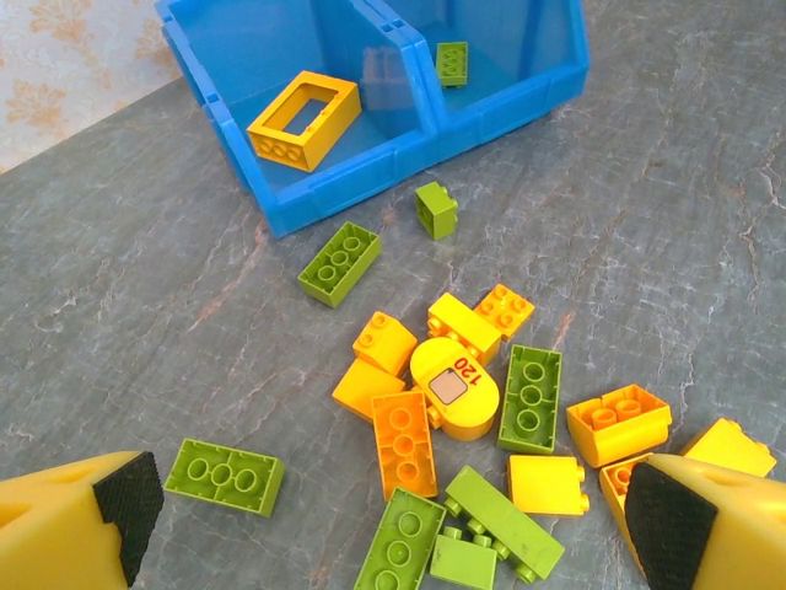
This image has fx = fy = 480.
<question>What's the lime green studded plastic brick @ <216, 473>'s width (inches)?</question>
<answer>My estimate is 1.2 inches.</answer>
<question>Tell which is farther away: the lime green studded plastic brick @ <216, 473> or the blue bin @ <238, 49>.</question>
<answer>Farther: the blue bin</answer>
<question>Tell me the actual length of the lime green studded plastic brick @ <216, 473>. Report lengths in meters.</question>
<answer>It's about 0.067 meters long.</answer>
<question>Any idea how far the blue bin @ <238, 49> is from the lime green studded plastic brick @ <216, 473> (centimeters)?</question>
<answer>Estimated: 40.8 centimeters.</answer>
